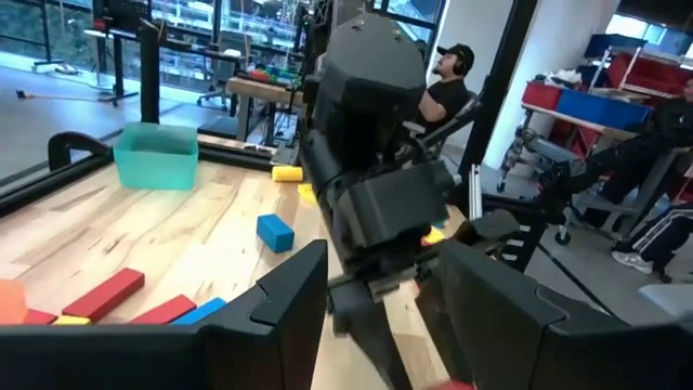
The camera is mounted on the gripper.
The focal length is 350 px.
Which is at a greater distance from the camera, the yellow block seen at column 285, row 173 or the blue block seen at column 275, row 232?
Looks like the yellow block.
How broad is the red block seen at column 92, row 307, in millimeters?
28 mm wide.
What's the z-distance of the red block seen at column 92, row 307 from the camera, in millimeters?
I'd say 328 mm.
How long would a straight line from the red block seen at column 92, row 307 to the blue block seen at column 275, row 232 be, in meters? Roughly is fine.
About 0.22 m apart.
